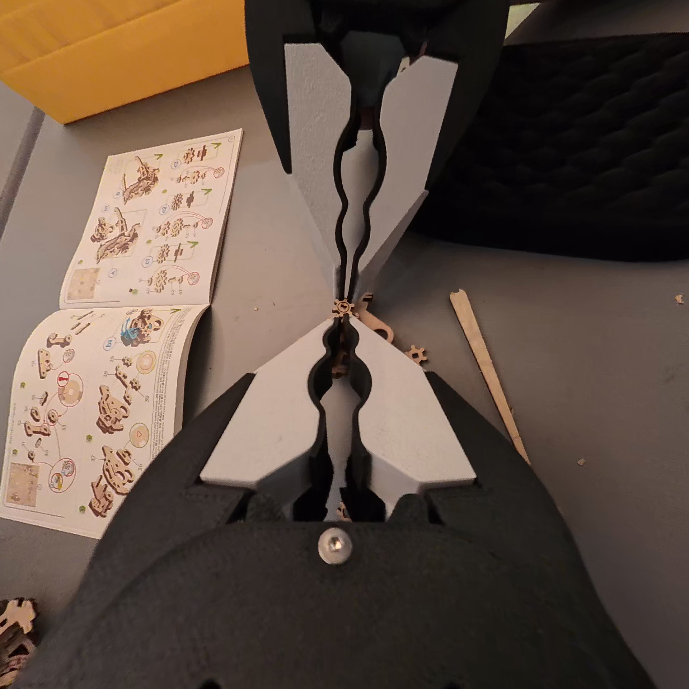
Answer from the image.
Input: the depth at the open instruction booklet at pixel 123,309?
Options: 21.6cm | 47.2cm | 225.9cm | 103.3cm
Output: 21.6cm
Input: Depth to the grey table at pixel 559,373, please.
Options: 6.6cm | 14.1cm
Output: 14.1cm
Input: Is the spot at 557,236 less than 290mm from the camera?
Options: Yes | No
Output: Yes
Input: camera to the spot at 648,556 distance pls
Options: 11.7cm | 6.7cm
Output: 11.7cm
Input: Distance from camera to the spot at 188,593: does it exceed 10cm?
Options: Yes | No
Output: No
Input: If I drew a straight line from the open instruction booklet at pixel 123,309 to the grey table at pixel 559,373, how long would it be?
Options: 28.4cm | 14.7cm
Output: 28.4cm
